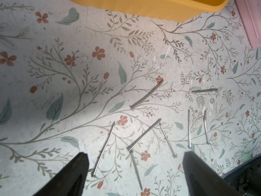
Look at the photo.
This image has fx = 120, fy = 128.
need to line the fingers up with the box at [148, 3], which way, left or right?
Right.
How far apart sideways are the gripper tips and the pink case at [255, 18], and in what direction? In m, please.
Right by 0.272 m.
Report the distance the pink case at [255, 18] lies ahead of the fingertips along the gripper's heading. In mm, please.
243 mm.
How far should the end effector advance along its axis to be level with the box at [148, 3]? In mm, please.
103 mm.
